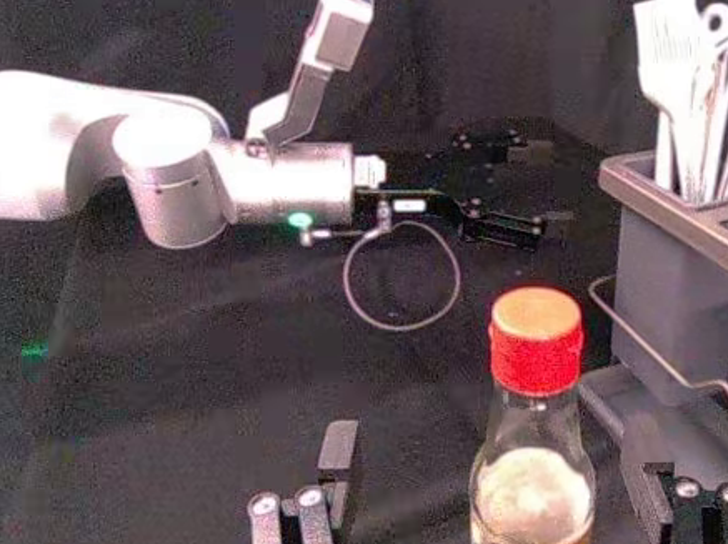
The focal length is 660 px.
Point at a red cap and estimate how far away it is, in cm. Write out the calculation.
Position in the image: (535, 330)
Opposite edges: (536, 286), (536, 395)
Span in pixels = 395 - 286 = 109 px
Actual span ≈ 3.6 cm
Depth = focal length × actual span / span in pixels = 660 × 3.6 / 109 = 21.8 cm
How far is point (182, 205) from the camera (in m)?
0.423
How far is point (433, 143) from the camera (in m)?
0.875
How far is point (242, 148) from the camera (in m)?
0.428
